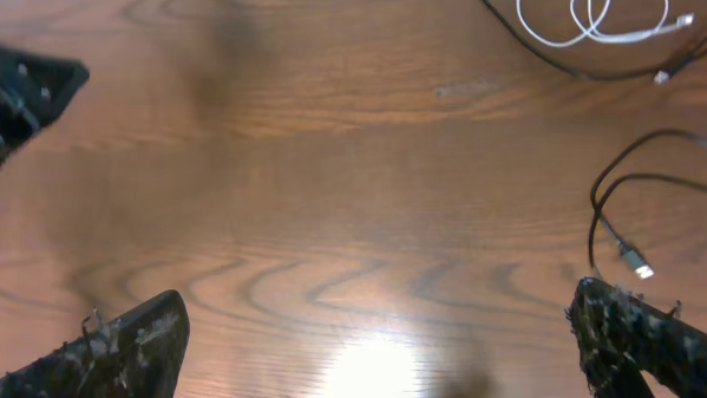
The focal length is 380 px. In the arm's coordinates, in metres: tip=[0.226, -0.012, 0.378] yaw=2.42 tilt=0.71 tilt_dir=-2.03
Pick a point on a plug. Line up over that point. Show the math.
Plug: at (635, 260)
Spot straight below the gripper: (438, 291)
Gap right in the picture ~ 0.216 m
Gap up in the picture ~ 0.036 m
Picture right, in the arm's axes = (cos(yaw), sin(yaw)) = (cos(2.42), sin(2.42)) = (-0.751, 0.661)
Picture up, in the arm's axes = (-sin(yaw), cos(yaw)) = (-0.661, -0.751)
Move = gap right * picture right + gap up * picture up = 0.216 * (-0.751, 0.661) + 0.036 * (-0.661, -0.751) = (-0.186, 0.116) m
Target = tip + move = (0.226, -0.012) + (-0.186, 0.116) = (0.040, 0.104) m
Distance to move = sqrt((-0.186)**2 + 0.116**2) = 0.219 m
Lined up before moving (within 0.02 m)? 0.219 >= 0.02, so no
